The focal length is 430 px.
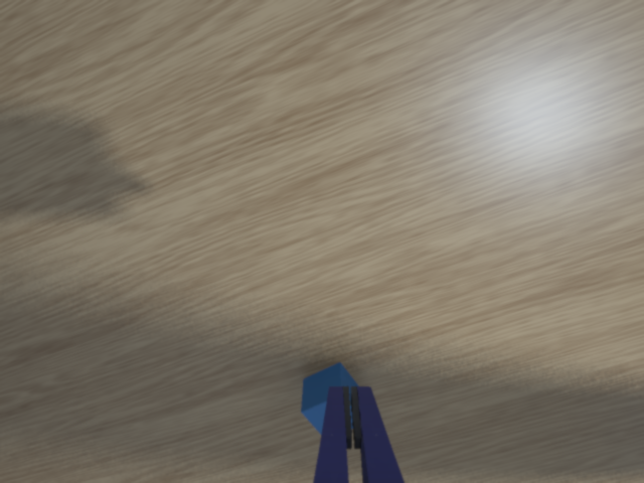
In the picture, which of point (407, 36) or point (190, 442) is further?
point (190, 442)

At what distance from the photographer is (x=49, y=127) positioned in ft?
0.83

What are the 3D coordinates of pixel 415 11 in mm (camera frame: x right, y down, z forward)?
(48, -119, 223)

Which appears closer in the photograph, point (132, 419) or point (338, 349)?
point (338, 349)

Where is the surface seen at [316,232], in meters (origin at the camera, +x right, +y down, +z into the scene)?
(-0.004, -0.006, 0.281)

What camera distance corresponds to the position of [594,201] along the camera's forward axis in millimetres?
268

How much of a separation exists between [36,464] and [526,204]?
0.46 meters

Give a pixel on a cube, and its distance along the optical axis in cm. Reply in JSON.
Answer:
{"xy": [319, 392], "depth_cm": 31.3}

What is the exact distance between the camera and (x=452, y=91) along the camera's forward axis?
240 millimetres

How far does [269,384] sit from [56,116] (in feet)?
0.77

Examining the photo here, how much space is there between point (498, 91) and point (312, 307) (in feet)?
0.59

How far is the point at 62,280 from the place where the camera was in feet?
0.98

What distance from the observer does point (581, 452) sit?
0.37 metres

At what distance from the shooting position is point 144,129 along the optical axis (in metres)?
0.25

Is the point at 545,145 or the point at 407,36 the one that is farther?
the point at 545,145

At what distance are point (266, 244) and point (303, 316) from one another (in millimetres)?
63

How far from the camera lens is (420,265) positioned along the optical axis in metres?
0.29

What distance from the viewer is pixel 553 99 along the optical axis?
0.791ft
